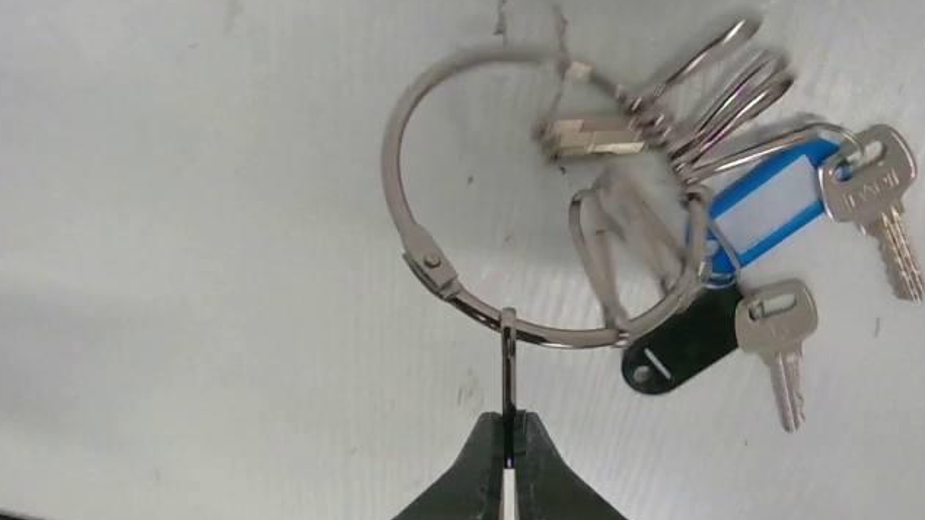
In image terms, the vertical direction the blue tag located at (769, 203) must move to reach the key located at (778, 315) is down.
Along the image's vertical axis, the black tag located at (692, 340) is displaced from the blue tag located at (769, 203) in this direction: down.
